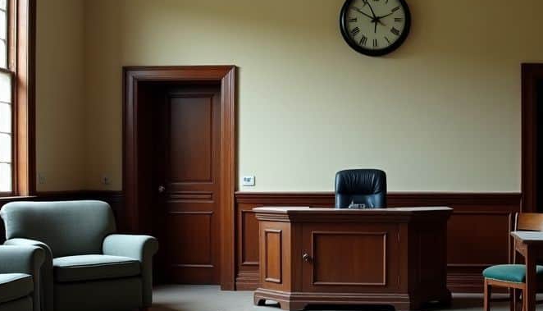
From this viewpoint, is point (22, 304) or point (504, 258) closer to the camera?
point (22, 304)

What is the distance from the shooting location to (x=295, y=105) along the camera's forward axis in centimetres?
757

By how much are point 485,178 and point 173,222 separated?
3.26m

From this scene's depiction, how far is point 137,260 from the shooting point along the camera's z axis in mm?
6120

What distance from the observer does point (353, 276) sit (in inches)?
244

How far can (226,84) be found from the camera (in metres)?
7.65

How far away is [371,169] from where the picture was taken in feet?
22.3

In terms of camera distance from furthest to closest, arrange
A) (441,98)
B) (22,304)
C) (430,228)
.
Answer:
(441,98)
(430,228)
(22,304)

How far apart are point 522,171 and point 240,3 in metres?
3.29

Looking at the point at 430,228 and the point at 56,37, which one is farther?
the point at 56,37

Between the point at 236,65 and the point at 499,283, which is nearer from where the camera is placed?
the point at 499,283

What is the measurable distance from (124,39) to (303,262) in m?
3.19

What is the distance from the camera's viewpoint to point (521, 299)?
624 centimetres

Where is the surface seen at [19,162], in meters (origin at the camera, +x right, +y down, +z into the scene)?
(-2.22, 0.06, 6.79)

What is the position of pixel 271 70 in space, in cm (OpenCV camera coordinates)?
(1, -85, 762)

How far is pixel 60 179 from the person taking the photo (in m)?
7.44

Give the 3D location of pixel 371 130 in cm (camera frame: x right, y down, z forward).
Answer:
(100, -25, 746)

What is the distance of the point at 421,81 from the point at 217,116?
2.14 meters

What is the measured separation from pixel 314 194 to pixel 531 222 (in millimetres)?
2351

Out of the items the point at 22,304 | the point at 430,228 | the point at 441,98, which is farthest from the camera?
the point at 441,98

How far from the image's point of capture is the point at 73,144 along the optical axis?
7706 millimetres

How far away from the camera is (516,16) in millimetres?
7286

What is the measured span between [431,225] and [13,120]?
3766mm
